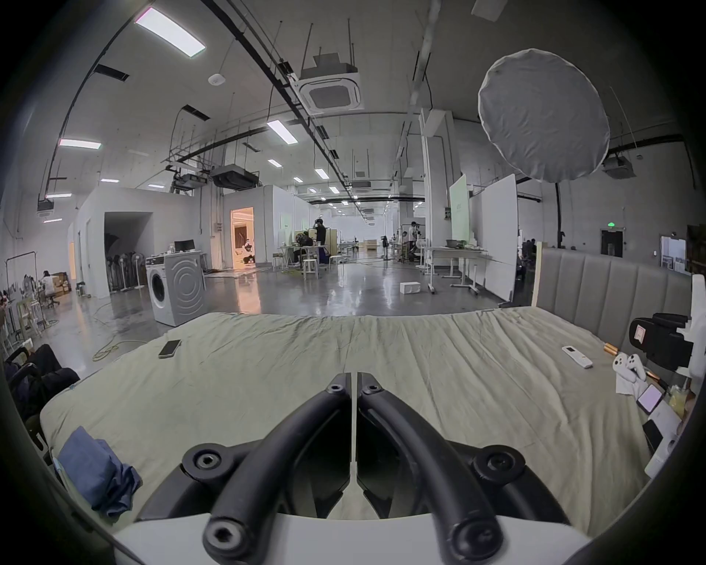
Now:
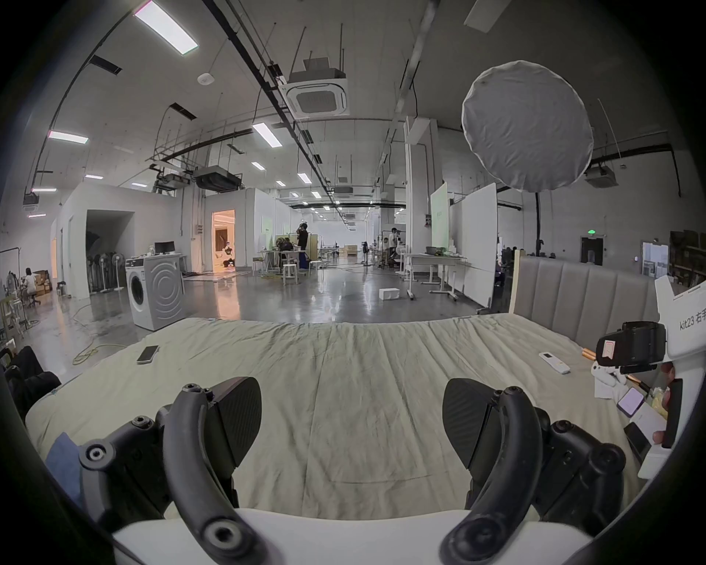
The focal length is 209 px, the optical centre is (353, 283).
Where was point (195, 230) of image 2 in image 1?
[215, 228]
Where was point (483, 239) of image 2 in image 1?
[503, 231]
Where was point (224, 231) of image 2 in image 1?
[243, 228]
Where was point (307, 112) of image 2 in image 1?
[321, 107]
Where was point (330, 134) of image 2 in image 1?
[345, 128]
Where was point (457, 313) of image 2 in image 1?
[479, 306]
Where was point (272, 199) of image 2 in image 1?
[290, 195]
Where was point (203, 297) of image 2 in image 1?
[224, 292]
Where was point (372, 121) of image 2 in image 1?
[387, 115]
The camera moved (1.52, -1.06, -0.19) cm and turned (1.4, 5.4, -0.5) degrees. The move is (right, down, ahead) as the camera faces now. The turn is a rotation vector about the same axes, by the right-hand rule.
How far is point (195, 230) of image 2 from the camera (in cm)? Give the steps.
Match in image 1: (215, 228)
Lens distortion: too large to triangulate
Depth ≈ 580.6 cm
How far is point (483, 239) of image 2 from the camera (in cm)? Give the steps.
Match in image 1: (503, 231)
Lens distortion: too large to triangulate
Depth ≈ 263.2 cm
